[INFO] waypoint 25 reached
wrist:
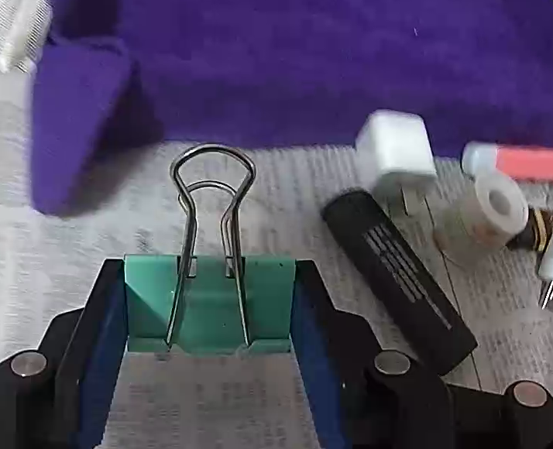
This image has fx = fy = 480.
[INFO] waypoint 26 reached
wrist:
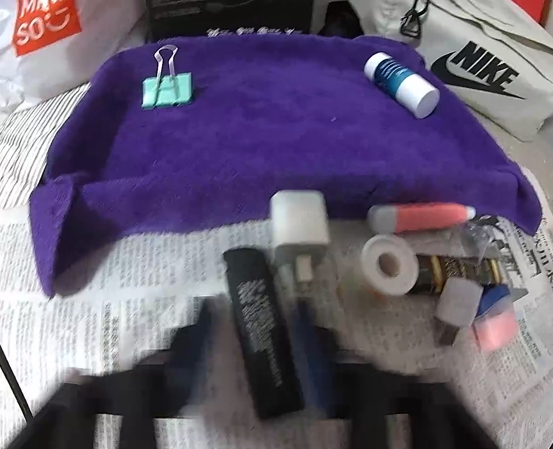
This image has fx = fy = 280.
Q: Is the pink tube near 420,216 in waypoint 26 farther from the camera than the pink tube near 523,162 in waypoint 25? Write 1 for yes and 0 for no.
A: 0
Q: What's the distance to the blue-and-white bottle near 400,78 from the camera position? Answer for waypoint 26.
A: ~21.4cm
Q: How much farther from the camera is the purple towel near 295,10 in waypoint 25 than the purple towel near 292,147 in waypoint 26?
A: 6.2cm
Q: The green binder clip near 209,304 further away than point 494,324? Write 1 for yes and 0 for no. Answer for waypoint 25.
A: 0
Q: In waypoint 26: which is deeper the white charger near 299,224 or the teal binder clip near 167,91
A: the teal binder clip
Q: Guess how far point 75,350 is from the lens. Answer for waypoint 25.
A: ~8.2cm
